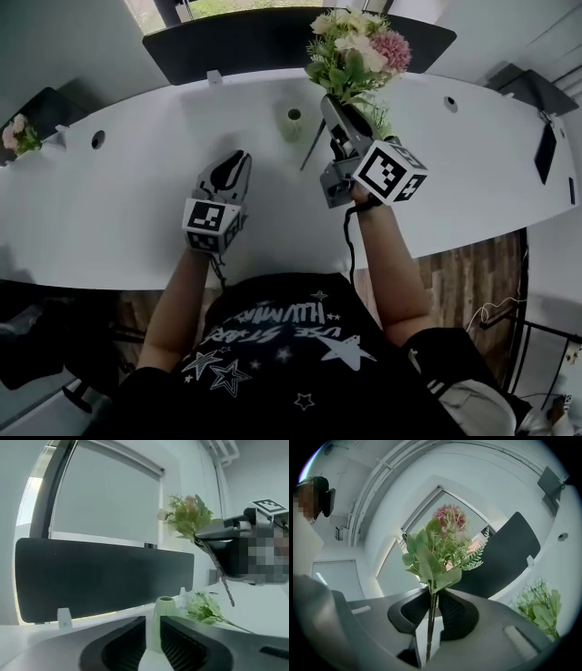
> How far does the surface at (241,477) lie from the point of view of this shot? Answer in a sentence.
I'd estimate 133.5cm.
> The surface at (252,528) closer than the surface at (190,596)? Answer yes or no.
yes
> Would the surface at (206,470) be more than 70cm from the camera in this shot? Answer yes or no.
yes
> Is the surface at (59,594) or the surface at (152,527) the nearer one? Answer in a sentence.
It's the surface at (59,594).
